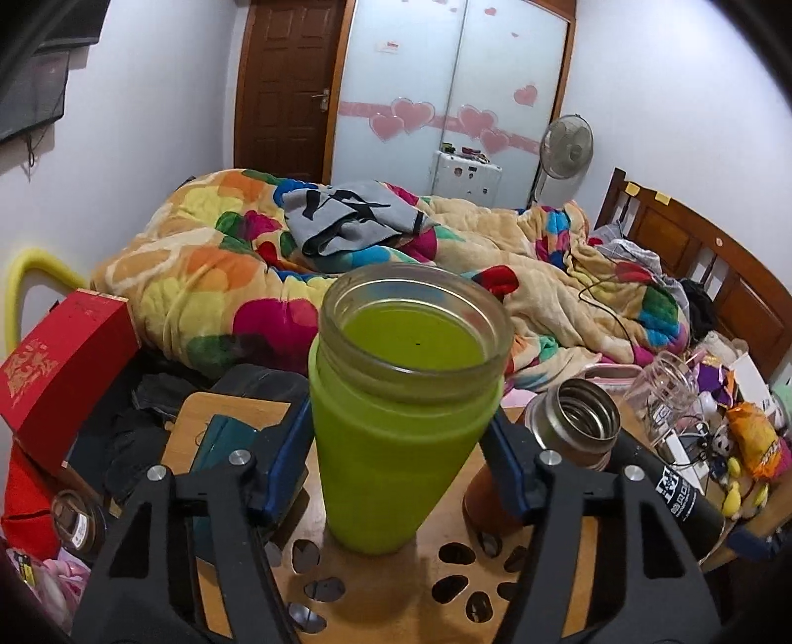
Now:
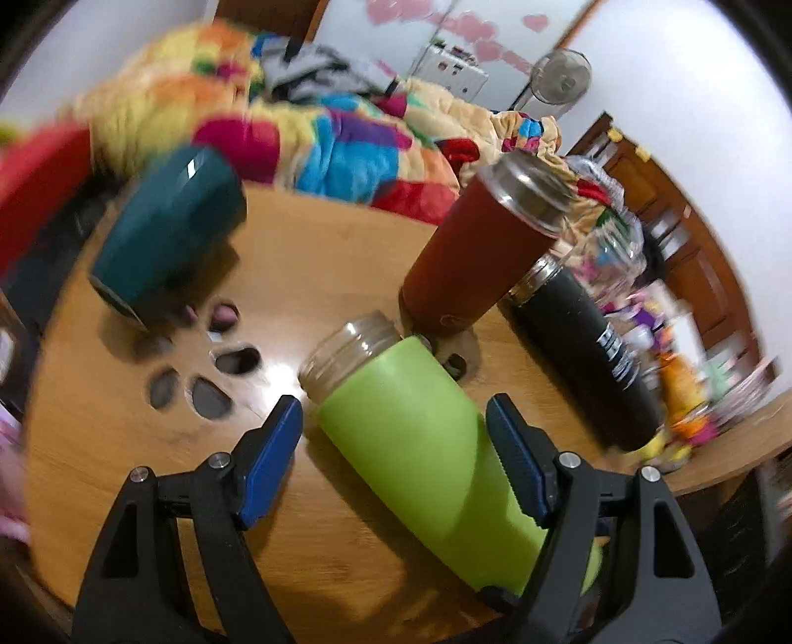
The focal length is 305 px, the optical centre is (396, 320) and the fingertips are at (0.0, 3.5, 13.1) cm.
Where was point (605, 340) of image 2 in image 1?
[661, 488]
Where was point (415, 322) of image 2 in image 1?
[478, 528]
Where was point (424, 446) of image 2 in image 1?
out of view
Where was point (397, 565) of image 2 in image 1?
out of view
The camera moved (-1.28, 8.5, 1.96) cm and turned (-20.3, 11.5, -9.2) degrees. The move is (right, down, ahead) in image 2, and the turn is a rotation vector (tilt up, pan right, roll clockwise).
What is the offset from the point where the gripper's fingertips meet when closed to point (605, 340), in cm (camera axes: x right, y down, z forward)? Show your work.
In image 1: (661, 488)
Lens distortion: too large to triangulate
Estimated depth ≈ 21.2 cm
Right of the camera ≈ 17.5 cm
Down from the camera ≈ 1.7 cm
From the fingertips = (right, down, depth) − fingertips = (17.5, 1.7, 21.2) − (0.0, 3.5, 13.1) = (17.5, -1.8, 8.1) cm
Between the fingers? no
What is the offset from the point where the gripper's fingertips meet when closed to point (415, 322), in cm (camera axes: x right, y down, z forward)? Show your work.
In image 1: (478, 528)
Lens distortion: too large to triangulate
Estimated depth ≈ 21.3 cm
Right of the camera = (x − centre x) × depth / focal length = (415 − 396) × 21.3 / 305 = 1.3 cm
Down from the camera = (y − centre y) × depth / focal length = (322 − 320) × 21.3 / 305 = 0.1 cm
From the fingertips = (right, down, depth) − fingertips = (1.3, 0.1, 21.3) − (0.0, 3.5, 13.1) = (1.3, -3.4, 8.2) cm
Between the fingers? no
